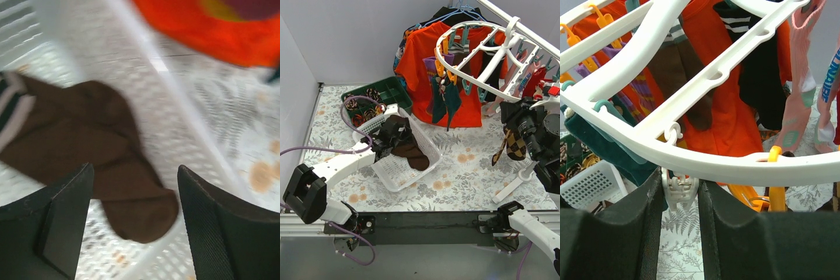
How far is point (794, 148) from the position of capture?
558mm

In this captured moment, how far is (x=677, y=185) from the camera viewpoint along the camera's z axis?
12.4 centimetres

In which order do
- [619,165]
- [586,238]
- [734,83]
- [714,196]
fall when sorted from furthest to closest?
[734,83] → [619,165] → [714,196] → [586,238]

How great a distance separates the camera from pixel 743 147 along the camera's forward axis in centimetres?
61.2

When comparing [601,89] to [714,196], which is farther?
[601,89]

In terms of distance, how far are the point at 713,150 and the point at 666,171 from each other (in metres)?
0.495

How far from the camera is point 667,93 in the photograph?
403 millimetres

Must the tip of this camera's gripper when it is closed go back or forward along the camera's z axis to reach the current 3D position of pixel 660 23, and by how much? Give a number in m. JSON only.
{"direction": "forward", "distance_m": 0.036}

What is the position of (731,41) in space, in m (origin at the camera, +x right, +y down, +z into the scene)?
(0.063, -0.201, 0.475)

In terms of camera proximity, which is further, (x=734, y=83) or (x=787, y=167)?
(x=734, y=83)

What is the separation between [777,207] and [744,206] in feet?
0.143

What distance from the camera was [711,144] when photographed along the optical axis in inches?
24.15

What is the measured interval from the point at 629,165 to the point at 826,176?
0.266m

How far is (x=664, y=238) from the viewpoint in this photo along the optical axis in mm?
543

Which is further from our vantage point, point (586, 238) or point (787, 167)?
point (787, 167)

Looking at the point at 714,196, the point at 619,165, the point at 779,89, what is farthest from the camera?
the point at 779,89

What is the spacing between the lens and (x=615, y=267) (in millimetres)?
52

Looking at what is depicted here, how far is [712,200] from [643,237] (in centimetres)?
3.1

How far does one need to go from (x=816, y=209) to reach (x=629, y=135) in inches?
19.56

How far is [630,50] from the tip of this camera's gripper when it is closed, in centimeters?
10.7

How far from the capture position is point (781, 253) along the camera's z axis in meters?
0.032

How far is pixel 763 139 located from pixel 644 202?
0.573m

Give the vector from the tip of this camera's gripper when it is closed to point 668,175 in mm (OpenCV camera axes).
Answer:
(-5, -2, -24)

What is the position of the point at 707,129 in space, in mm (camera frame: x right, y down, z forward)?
(18, -28, 593)

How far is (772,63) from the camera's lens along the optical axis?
1.425 ft

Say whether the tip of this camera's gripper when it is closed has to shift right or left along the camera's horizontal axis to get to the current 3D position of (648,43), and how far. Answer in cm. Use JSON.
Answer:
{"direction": "left", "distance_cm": 2.9}

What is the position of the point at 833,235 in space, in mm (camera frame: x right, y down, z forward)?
(19, 13, 33)
